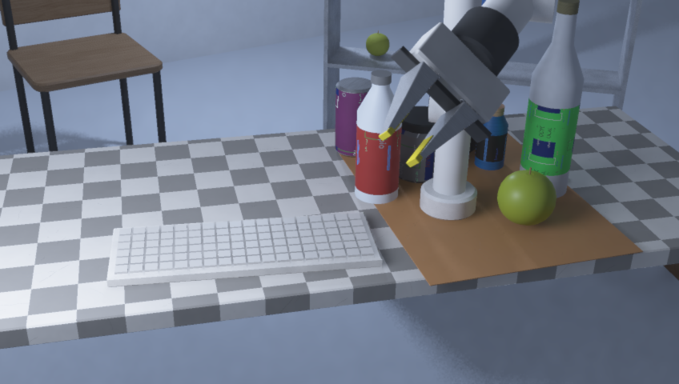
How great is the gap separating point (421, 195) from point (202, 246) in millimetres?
335

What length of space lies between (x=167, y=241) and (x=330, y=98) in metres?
1.516

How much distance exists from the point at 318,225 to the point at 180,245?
7.64 inches

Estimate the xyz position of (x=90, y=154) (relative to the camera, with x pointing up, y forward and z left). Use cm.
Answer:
(6.3, 144.0, 41.9)

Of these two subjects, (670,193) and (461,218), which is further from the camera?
(670,193)

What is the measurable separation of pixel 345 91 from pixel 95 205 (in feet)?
1.413

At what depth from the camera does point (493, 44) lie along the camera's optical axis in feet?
2.757

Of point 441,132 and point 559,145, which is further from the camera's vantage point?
point 559,145

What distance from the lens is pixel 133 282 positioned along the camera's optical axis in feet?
3.600

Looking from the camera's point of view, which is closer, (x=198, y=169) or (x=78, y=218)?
(x=78, y=218)

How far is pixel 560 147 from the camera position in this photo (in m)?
1.286

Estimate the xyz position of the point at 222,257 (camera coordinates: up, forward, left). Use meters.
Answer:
(-0.086, 1.134, 0.154)

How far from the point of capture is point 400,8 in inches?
194.18

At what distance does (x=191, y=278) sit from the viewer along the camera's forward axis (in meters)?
1.108

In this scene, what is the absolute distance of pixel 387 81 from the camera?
4.042ft

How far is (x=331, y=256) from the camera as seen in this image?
1.139 metres

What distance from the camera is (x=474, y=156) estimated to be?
4.779ft

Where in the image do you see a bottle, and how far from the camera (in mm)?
(494, 145), 1389 mm
